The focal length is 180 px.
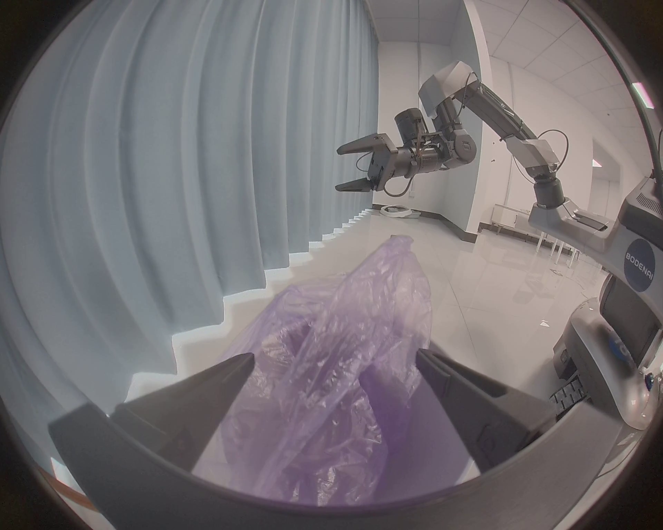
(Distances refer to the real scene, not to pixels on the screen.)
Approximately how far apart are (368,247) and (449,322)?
690 mm

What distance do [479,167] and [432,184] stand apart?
3.470 feet

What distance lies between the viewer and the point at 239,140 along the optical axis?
15.46 inches

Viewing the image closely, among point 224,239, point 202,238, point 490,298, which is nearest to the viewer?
point 202,238

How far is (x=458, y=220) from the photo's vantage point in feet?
5.194

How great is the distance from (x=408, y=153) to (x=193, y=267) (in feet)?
1.656

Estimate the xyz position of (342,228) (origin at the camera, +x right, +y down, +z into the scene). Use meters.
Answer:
(0.091, -0.310, 1.494)

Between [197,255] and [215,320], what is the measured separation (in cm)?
19.7

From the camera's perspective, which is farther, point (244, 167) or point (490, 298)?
point (490, 298)

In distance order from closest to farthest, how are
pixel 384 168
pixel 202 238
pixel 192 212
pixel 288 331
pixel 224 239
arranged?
1. pixel 288 331
2. pixel 384 168
3. pixel 192 212
4. pixel 202 238
5. pixel 224 239

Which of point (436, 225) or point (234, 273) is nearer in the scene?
point (234, 273)

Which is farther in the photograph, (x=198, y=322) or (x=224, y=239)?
(x=224, y=239)

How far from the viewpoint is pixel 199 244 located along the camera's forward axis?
1.181 ft

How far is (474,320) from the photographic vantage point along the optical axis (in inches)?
20.21

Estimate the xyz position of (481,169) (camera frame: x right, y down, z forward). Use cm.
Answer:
(127.0, -80.7, 112.4)

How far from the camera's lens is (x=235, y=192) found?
44.8 cm

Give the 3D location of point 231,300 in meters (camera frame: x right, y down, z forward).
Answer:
(-0.350, 0.124, 0.570)

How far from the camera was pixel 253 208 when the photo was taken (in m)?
0.498

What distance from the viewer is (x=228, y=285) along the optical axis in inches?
21.51

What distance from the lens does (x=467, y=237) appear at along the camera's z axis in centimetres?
139.9

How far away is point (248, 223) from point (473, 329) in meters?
0.798

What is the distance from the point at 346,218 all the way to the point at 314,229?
0.579 meters

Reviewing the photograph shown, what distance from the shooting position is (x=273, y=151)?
0.536 m
